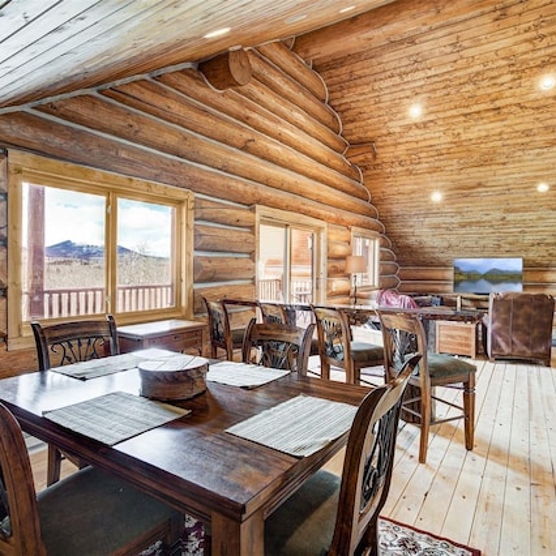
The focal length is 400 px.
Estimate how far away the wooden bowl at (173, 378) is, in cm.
146.1
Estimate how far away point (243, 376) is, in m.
1.798
